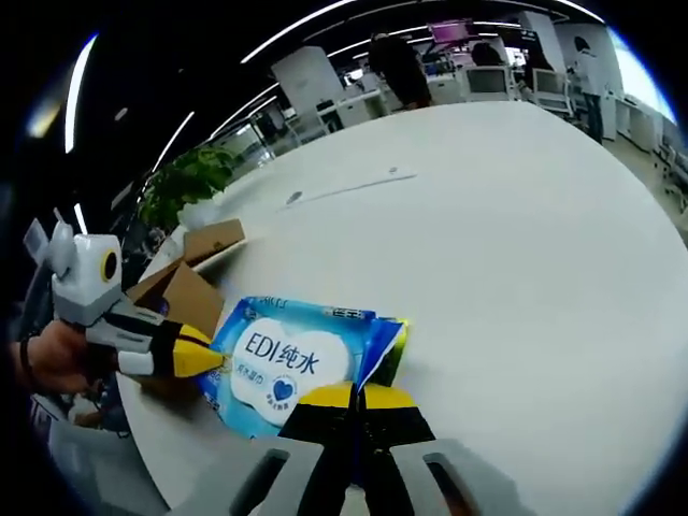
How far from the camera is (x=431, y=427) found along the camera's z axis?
0.366 ft

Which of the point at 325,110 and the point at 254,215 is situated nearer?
the point at 254,215

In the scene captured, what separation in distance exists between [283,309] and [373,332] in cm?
8.3

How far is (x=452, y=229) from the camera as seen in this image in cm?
21.2

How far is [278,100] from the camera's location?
4132 mm

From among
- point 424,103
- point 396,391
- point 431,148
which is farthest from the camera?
point 424,103

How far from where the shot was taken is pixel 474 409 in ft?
0.352

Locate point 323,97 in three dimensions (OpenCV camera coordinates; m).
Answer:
(-0.729, -4.162, 4.060)

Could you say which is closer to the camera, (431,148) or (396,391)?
(396,391)

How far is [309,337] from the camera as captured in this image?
147 mm

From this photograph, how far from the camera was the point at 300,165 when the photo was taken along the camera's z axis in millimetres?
648

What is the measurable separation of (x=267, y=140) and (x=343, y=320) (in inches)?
231.98

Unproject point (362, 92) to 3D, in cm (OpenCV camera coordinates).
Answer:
(19.5, -419.7, 397.2)

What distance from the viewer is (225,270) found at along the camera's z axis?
374 millimetres

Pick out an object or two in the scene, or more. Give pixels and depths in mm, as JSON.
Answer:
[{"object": "white table", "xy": [516, 226], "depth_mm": 178}]

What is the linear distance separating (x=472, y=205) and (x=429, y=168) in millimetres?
128

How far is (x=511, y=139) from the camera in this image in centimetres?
29.1

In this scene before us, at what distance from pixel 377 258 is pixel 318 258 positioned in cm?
7.8
